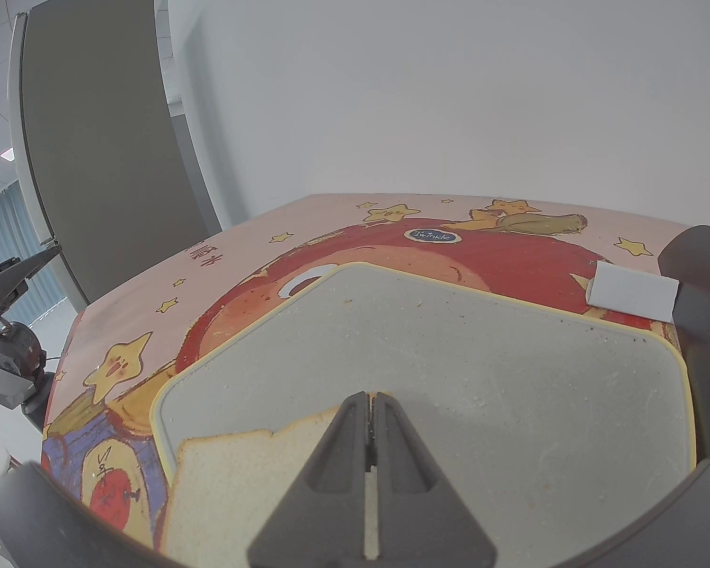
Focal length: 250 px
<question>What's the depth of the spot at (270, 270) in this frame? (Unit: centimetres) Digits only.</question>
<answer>26.7</answer>
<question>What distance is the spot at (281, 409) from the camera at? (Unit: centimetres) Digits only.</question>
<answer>11.4</answer>
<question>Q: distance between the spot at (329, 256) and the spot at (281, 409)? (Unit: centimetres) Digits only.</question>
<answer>17.6</answer>
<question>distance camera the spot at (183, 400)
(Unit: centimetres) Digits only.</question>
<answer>12.6</answer>
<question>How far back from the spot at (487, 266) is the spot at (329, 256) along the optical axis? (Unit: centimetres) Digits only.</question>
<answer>7.9</answer>
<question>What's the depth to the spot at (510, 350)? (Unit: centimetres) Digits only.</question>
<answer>11.2</answer>
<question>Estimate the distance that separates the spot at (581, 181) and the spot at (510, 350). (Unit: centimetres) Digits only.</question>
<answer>31.8</answer>
